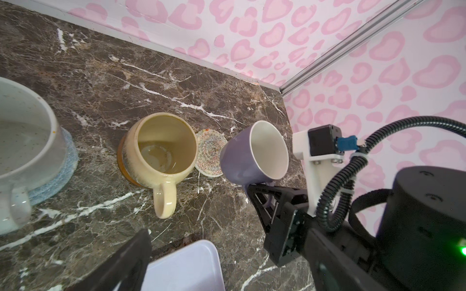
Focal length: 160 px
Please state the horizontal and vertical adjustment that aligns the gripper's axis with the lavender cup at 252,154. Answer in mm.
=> 37 millimeters right, then 22 millimeters down
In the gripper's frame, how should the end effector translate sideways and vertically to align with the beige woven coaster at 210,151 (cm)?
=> 3.3 centimeters left, then 8.7 centimeters down
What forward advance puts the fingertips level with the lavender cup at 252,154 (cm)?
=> About 13.2 centimeters
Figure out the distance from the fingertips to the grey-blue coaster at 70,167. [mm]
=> About 252 millimeters
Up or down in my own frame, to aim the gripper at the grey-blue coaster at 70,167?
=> Down
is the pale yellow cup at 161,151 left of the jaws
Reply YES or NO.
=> YES
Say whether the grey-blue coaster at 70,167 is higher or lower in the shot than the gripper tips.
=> Higher
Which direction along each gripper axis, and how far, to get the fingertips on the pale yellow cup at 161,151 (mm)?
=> 114 millimeters left, then 54 millimeters down, then 198 millimeters forward
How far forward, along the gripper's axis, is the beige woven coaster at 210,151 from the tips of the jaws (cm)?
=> About 25.8 centimeters
